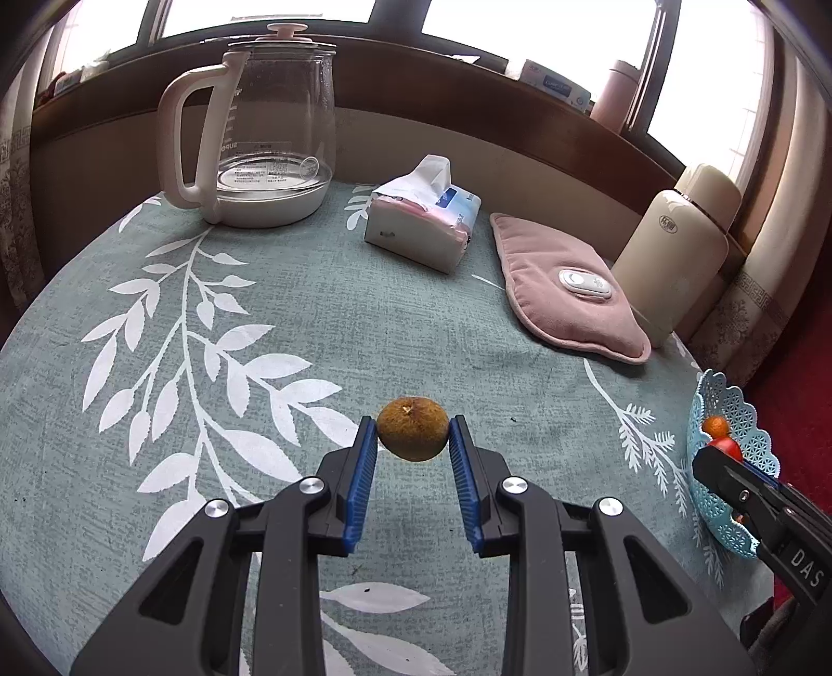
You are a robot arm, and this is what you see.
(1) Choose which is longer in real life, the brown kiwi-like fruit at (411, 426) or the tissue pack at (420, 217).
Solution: tissue pack
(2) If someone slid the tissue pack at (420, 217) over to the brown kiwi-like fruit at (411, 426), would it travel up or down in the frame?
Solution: down
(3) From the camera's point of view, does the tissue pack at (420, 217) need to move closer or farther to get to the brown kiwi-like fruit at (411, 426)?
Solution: closer
